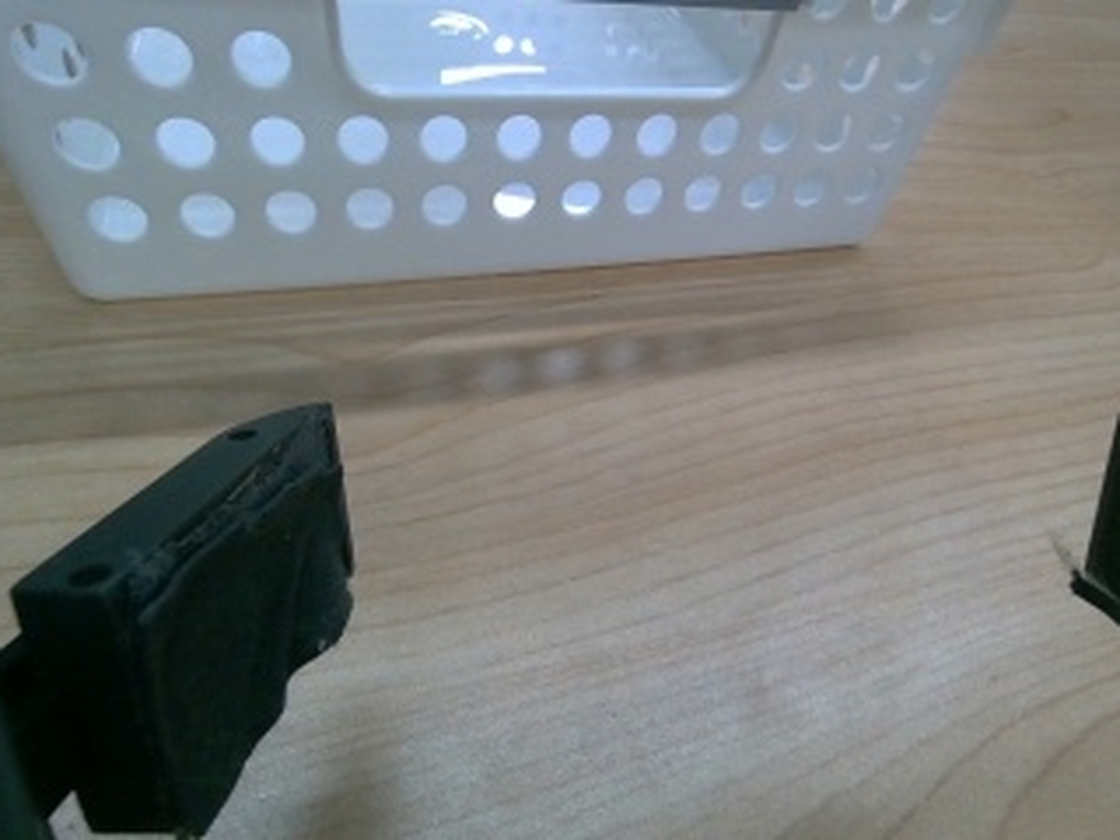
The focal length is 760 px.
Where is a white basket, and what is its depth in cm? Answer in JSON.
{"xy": [257, 145], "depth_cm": 13.8}
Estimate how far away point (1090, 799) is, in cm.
12.0
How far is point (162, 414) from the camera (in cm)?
13.7
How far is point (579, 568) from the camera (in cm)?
13.2
